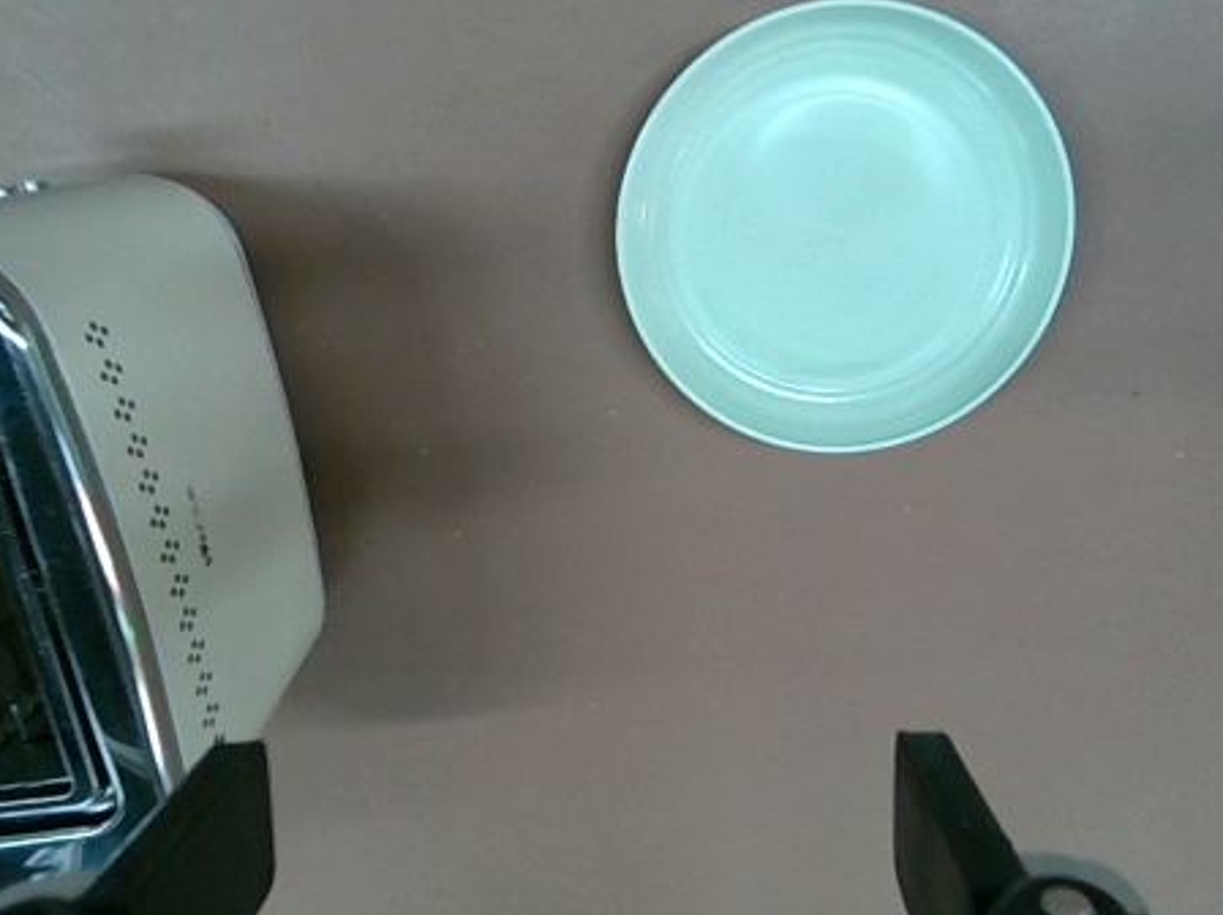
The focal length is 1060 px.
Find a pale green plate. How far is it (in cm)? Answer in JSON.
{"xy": [845, 205], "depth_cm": 47.3}
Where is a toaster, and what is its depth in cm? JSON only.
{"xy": [34, 418], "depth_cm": 31.5}
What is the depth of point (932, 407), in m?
0.489
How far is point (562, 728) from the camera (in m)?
0.556
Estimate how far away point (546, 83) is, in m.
0.465
